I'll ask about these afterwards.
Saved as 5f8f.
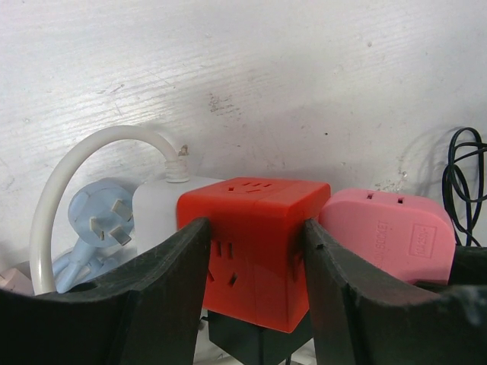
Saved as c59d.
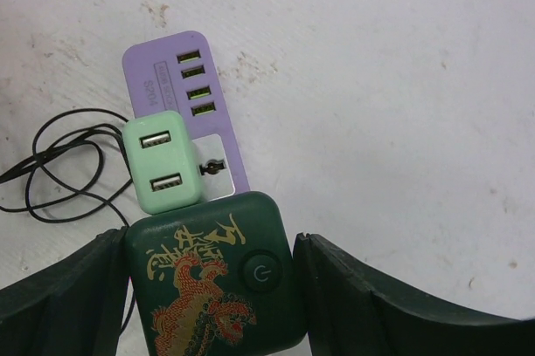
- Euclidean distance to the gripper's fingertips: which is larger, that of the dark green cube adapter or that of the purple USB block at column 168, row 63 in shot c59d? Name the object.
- The purple USB block.
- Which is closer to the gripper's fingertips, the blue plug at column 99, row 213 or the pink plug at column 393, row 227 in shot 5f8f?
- The pink plug.
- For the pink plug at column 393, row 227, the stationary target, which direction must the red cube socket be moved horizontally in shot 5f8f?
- Right.
